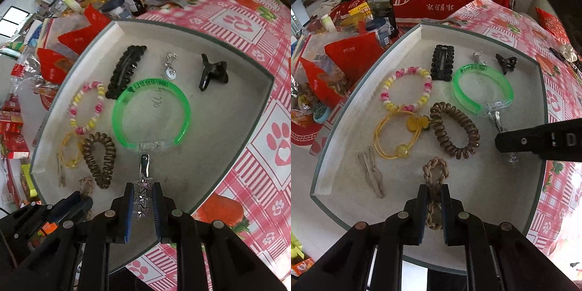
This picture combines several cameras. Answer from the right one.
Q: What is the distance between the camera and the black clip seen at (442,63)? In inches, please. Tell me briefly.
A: Maybe 6.3 in.
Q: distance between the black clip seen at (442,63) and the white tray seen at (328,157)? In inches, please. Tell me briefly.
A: Roughly 7.0 in.
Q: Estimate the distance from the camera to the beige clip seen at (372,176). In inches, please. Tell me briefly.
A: Around 5.0 in.
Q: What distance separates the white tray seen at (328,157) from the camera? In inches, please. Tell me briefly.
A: About 4.3 in from the camera.
